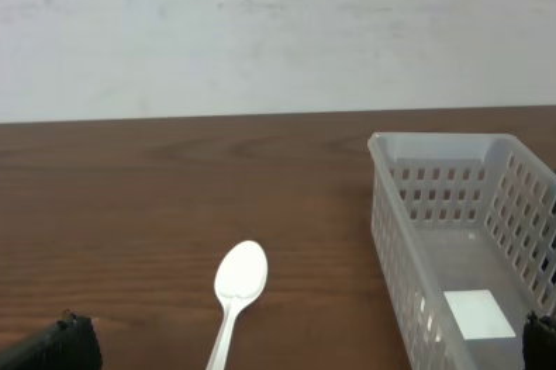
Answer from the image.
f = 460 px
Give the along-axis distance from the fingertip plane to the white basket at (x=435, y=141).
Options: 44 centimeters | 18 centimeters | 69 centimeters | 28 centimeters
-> 28 centimeters
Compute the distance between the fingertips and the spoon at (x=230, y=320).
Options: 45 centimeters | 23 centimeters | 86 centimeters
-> 23 centimeters
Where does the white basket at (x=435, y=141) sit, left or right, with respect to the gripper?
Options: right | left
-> right
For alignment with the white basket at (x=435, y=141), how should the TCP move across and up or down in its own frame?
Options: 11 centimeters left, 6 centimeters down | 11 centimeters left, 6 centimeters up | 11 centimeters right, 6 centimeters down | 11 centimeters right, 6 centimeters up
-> 11 centimeters right, 6 centimeters down
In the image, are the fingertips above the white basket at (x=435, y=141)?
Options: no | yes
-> no
